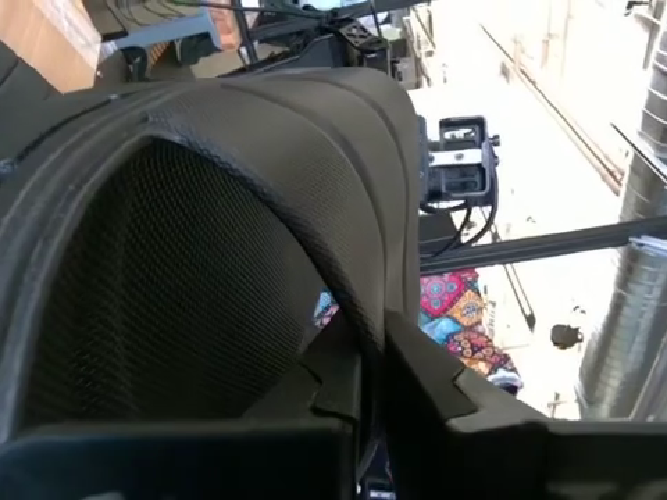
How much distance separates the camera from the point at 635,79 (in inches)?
120.80

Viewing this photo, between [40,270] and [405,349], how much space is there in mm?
67

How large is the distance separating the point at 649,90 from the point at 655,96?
0.218ft

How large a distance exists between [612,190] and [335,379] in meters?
3.72

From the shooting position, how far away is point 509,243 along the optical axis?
78.8 centimetres

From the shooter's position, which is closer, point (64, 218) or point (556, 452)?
point (556, 452)

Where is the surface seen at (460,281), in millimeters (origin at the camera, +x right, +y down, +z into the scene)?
(969, 239, 3428)

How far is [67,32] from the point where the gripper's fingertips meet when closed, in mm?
463

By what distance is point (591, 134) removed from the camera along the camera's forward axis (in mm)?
3596

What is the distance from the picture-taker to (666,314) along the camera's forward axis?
2.96 metres

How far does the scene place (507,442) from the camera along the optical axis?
41mm

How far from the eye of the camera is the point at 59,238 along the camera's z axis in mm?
82

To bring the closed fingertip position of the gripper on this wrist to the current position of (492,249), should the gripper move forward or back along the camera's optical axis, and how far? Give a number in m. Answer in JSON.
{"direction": "forward", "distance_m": 0.682}

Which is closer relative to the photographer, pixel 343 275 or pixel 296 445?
pixel 296 445

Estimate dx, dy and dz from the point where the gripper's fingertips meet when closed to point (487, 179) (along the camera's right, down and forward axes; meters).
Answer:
(0.115, -0.077, 0.259)

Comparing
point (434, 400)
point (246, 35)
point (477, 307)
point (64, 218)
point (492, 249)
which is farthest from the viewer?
point (477, 307)

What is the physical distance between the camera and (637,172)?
2513mm

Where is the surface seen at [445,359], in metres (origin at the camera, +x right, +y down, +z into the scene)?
(0.019, 0.019, 0.077)

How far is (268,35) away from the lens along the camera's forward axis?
5.339 feet

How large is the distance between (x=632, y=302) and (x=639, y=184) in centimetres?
92.9

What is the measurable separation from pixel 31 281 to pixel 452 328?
10.247ft

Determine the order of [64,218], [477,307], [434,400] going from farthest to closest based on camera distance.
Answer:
[477,307], [64,218], [434,400]

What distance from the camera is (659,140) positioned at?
2.29 m

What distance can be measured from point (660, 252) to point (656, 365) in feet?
8.44

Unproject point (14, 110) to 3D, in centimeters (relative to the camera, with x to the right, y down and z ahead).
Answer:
(-21.1, -9.2, 29.6)

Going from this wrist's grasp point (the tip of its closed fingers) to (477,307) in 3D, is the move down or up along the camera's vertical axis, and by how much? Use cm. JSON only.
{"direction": "down", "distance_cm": 39.3}

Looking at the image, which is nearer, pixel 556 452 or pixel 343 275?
pixel 556 452
